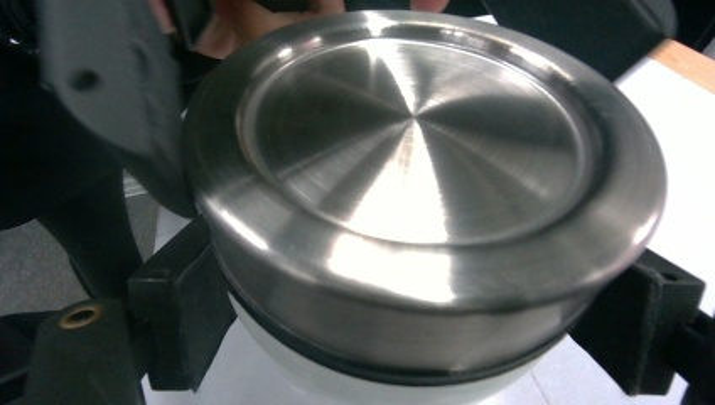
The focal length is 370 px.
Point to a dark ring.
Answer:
(354, 361)

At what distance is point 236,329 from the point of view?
0.214 m

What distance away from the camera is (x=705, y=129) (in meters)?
0.315

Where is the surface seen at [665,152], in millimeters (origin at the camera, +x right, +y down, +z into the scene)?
(253, -41, 299)

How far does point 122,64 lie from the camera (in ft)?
0.265

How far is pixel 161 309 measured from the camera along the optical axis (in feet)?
0.202

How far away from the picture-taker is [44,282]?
103.1cm

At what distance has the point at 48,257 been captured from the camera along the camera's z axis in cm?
108.2

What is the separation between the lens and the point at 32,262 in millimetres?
1076

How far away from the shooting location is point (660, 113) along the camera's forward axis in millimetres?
332

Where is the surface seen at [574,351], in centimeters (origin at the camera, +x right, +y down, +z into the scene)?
(11.7, 8.0, 19.5)
